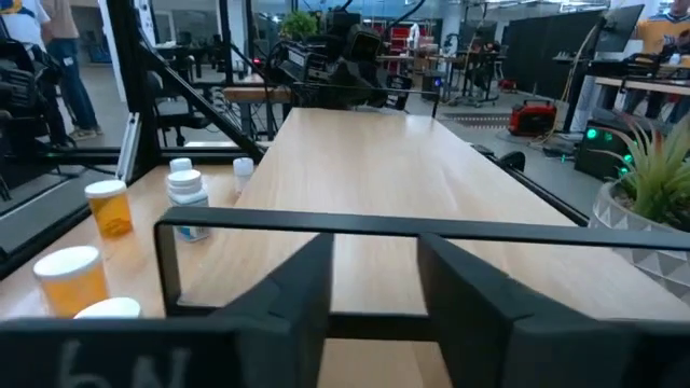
Relative to the camera, the surface at [469, 101] sits at a depth of 4.3 metres.
The surface at [584, 22] sits 3.4 metres from the camera.
The surface at [483, 199] has a depth from the camera of 0.2 metres.
The distance between the lens and the surface at [565, 100] is 3.6 metres.
Along the camera's viewing axis, the surface at [363, 326] is 0.1 metres out.
Of the surface at [493, 324] and the surface at [579, 150], nearest the camera position is the surface at [493, 324].
The distance separating the surface at [584, 22] and the surface at [493, 324] is roughly 4.4 metres.
